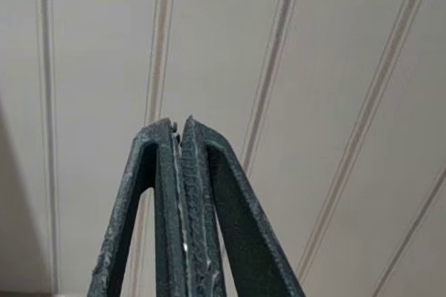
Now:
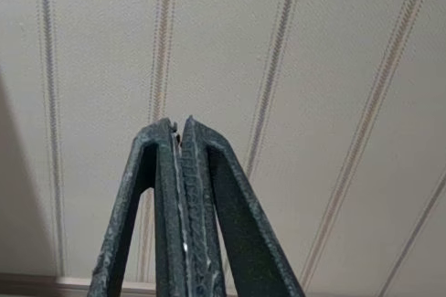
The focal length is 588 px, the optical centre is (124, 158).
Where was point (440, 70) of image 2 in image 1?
[417, 115]
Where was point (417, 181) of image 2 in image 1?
[395, 214]
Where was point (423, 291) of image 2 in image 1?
out of view
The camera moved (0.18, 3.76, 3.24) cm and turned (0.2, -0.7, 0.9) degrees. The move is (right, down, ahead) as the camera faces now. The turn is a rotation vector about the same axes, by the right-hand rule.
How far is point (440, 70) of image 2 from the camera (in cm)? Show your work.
Same point in image 1: (417, 115)
Lens distortion: small
Corrected for the turn = (417, 115) rotated by (-0.2, 0.7, -0.9) degrees = (425, 112)
Disparity in y = 112 - 70 = 42 px
Pixels from centre = 112 - 158 = -46 px
Depth = (focal length × move down - pixels from centre × move ahead) / disparity = (588 × 3.76 - (-46) × 3.24) / 42 = (2210.88 - (-149.04)) / 42 = 2359.92 / 42 = 56.2 cm
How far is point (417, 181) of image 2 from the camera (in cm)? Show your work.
Same point in image 1: (395, 214)
Lens distortion: small
Corrected for the turn = (395, 214) rotated by (-0.2, 0.7, -0.9) degrees = (405, 212)
Disparity in y = 212 - 181 = 31 px
Pixels from centre = 212 - 158 = 54 px
Depth = (focal length × move down - pixels from centre × move ahead) / disparity = (588 × 3.76 - 54 × 3.24) / 31 = (2210.88 - 174.96) / 31 = 2035.92 / 31 = 65.7 cm
